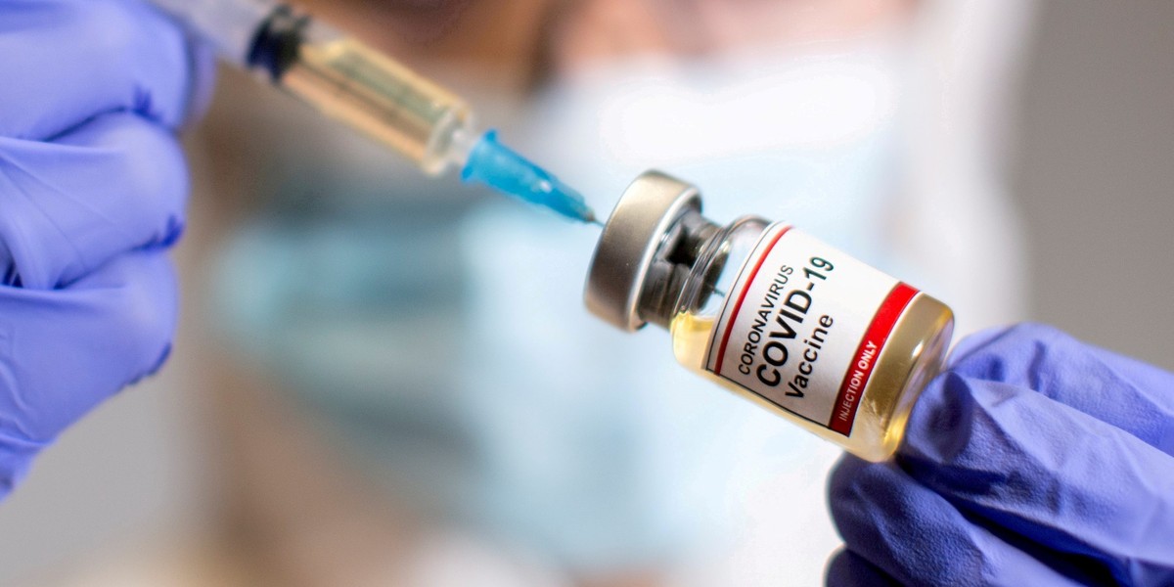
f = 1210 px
Would the vaccine vial near (771,312) go between two walls 1 centimeter apart? Format: JSON -> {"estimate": false}
What's the length of the vector from the vaccine vial near (771,312) to the vial label near (806,328), in centimetres? Format: JSON -> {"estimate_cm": 0.5}
How much does the vaccine vial near (771,312) measure along its longest side, in centimetres? Format: JSON -> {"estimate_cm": 4.6}
Please estimate the real-world length of the silver metal cap near (634,246), taking its longest visible dimension. I need it in centimetres. Format: JSON -> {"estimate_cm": 2.2}
The vaccine vial near (771,312) is how far from the camera, in centimetres? Format: JSON -> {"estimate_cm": 15.6}
